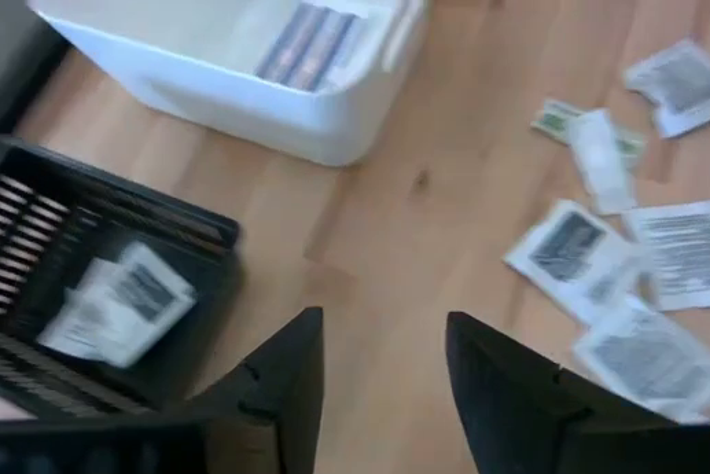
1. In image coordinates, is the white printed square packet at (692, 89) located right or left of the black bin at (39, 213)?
right
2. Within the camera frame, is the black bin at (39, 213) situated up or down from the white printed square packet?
down
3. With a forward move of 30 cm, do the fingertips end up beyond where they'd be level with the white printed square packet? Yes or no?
Yes.
